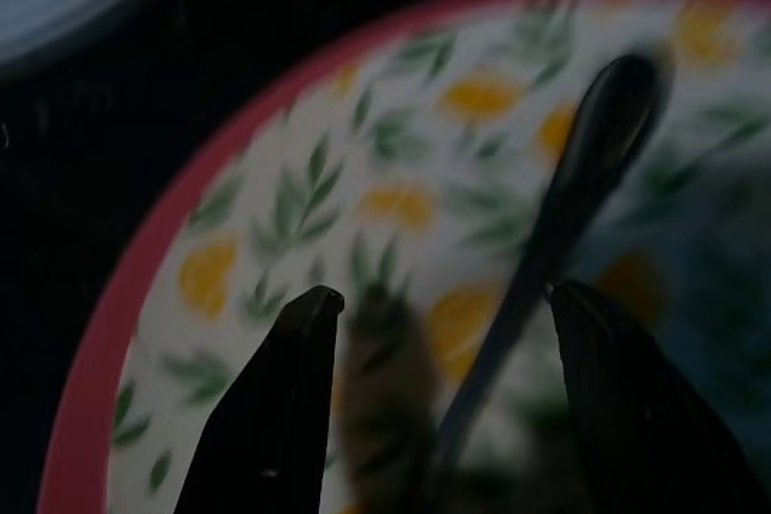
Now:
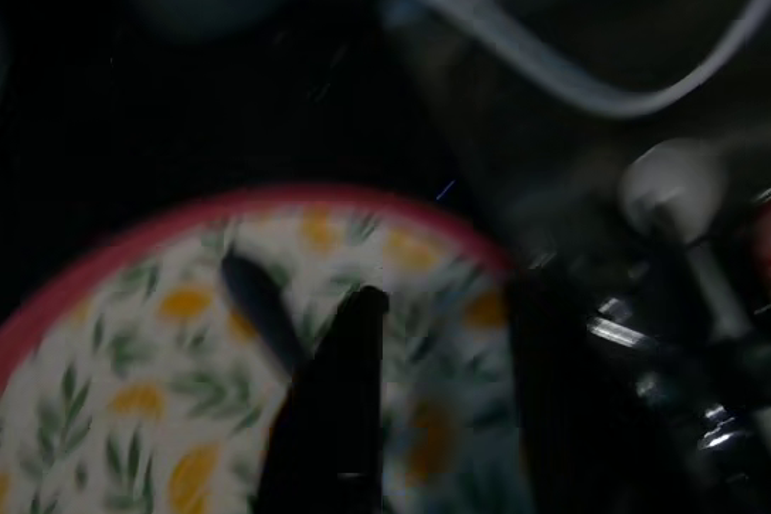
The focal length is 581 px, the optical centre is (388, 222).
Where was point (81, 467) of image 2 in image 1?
[318, 265]
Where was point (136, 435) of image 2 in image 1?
[391, 248]
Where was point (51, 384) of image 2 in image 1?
[297, 157]
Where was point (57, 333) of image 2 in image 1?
[313, 100]
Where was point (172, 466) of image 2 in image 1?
[431, 298]
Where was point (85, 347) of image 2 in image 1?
[342, 124]
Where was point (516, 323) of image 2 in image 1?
on the gripper
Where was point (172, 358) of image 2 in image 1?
[449, 165]
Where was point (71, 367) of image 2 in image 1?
[323, 143]
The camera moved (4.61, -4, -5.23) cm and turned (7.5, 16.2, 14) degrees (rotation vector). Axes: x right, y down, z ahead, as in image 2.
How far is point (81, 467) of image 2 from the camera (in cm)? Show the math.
Match in image 1: (318, 265)
Lens distortion: small
Corrected for the turn = (318, 265) rotated by (-7.5, -16.2, -14) degrees = (163, 388)
Shift in x = 163 - 81 = 82 px
Pixels from centre = 163 - 388 = -225 px
Depth = (focal length * move right - pixels from centre * move ahead) / shift = (581 * 4.61 - (-225) * (-5.23)) / 82 = (2678.41 - 1176.75) / 82 = 1501.66 / 82 = 18.3 cm
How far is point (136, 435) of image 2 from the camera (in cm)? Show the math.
Match in image 1: (391, 248)
Lens distortion: small
Corrected for the turn = (391, 248) rotated by (-7.5, -16.2, -14) degrees = (239, 347)
Shift in x = 239 - 136 = 103 px
Pixels from centre = 239 - 388 = -149 px
Depth = (focal length * move right - pixels from centre * move ahead) / shift = (581 * 4.61 - (-149) * (-5.23)) / 103 = (2678.41 - 779.27) / 103 = 1899.14 / 103 = 18.4 cm
